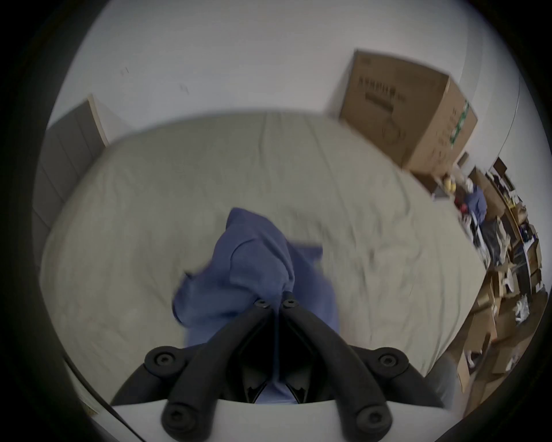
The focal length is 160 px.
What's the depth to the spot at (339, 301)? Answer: 248 mm
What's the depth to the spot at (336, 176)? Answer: 440 mm
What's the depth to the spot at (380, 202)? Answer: 409 mm
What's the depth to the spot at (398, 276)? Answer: 284 mm
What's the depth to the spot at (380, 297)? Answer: 255 mm
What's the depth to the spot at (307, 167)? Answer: 444 mm
